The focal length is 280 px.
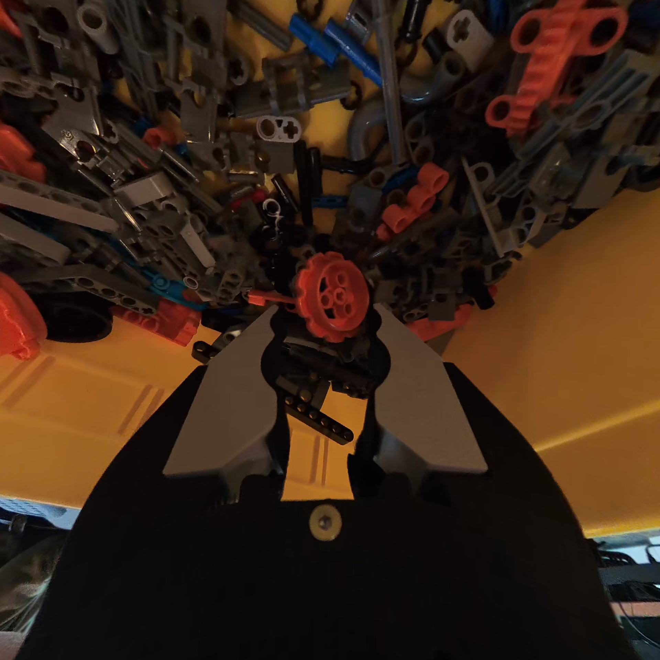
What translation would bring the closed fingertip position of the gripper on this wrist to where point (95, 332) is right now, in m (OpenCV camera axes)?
(-0.109, 0.015, -0.023)

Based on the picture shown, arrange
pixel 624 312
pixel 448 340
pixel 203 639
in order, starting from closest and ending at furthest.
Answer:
pixel 203 639
pixel 624 312
pixel 448 340

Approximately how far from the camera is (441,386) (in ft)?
0.276

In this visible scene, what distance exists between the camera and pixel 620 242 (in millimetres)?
97

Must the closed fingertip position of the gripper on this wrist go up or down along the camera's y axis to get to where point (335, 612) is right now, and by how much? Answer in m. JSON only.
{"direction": "down", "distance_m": 0.054}

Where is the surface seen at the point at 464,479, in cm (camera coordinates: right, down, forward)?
(3.0, 3.3, 6.1)

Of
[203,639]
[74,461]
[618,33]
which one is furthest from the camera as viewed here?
[74,461]

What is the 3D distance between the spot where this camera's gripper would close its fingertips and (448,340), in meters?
0.070

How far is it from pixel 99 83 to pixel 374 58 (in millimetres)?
86

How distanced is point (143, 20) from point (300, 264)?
0.083 metres

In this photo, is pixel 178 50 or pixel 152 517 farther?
pixel 178 50

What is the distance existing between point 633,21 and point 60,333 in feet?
0.717

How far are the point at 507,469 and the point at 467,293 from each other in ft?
0.291

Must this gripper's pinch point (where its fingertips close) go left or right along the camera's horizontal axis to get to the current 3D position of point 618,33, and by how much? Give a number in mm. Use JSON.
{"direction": "right", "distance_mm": 68}

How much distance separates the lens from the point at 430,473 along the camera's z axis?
0.062m

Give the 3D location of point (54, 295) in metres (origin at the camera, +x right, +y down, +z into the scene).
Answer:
(-0.114, -0.014, 0.114)

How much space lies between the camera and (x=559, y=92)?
0.075m

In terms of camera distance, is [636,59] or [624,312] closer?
[636,59]

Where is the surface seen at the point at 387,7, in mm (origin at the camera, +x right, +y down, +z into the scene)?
(15, -87, 75)

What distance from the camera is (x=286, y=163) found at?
0.345ft

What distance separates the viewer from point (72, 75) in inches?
3.30

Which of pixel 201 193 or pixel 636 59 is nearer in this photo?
pixel 636 59

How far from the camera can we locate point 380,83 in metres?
0.087

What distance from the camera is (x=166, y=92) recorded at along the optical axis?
93 mm

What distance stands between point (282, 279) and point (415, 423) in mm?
90

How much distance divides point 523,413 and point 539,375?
16mm

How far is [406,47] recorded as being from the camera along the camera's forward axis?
0.276 feet
